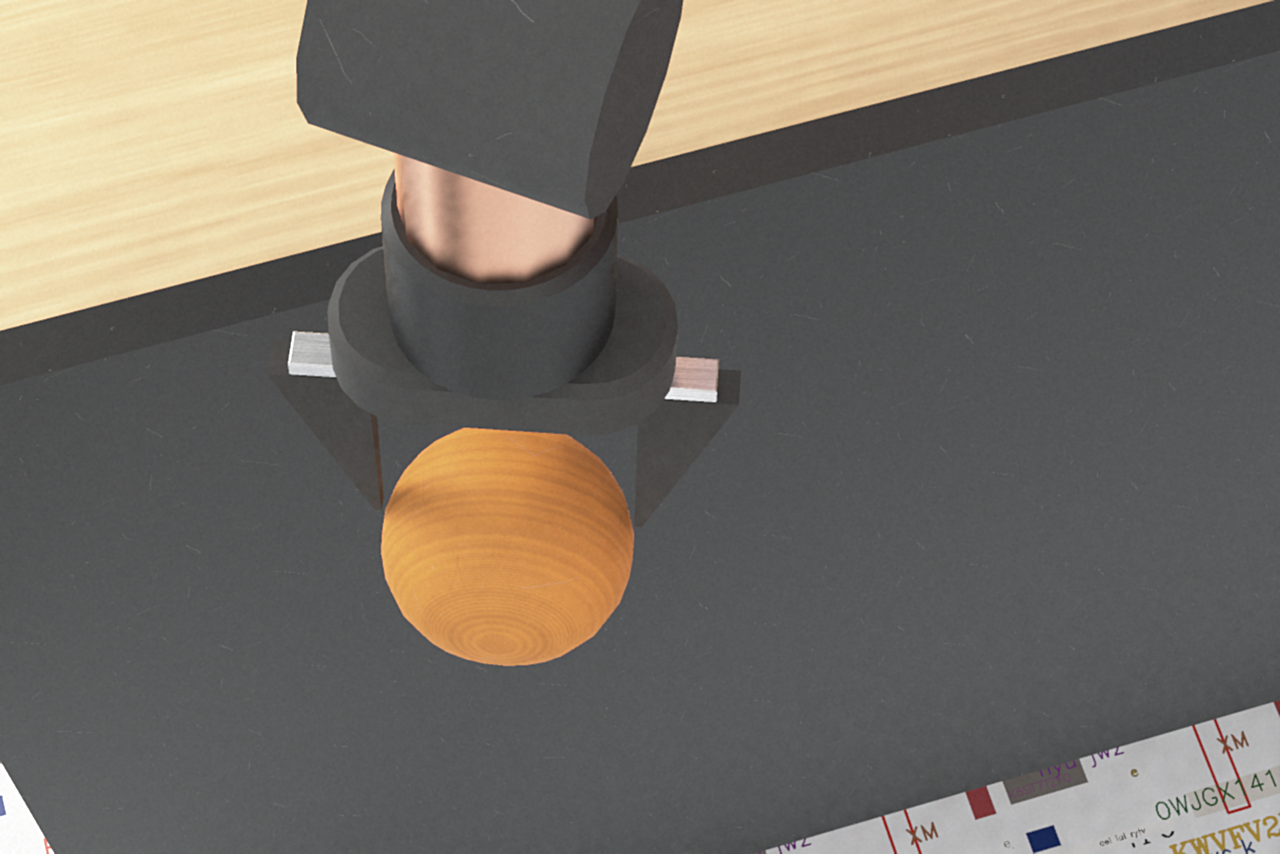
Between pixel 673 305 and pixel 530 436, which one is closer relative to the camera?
pixel 673 305

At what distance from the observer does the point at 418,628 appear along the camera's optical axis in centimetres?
95.5

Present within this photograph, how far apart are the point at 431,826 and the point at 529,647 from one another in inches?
23.08

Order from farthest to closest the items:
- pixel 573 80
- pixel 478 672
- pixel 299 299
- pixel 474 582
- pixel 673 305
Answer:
pixel 478 672, pixel 299 299, pixel 474 582, pixel 673 305, pixel 573 80

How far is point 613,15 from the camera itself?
2.373 feet

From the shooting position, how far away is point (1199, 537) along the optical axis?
1.467 m

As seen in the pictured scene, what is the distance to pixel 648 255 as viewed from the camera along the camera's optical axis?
3.376 ft

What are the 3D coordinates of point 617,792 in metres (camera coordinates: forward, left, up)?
(1.553, 0.012, -0.191)

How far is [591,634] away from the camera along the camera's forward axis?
0.959m

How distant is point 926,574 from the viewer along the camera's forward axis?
1.398m

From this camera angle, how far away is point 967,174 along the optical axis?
104.6 centimetres

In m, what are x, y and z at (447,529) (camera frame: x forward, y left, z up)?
(0.928, 0.060, -0.032)

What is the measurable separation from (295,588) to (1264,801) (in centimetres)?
76.7

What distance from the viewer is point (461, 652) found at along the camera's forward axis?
0.954m

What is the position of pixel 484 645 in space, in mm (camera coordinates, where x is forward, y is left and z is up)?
(944, 50, -70)

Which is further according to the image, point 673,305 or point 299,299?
point 299,299

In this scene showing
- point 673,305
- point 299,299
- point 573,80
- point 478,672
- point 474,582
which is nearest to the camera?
point 573,80

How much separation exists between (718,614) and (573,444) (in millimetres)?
422

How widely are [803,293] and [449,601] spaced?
22.5 cm

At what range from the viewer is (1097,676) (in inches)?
63.90

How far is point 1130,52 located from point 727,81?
221mm

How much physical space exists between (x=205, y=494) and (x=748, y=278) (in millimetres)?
216

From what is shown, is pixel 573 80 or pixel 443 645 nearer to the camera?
pixel 573 80
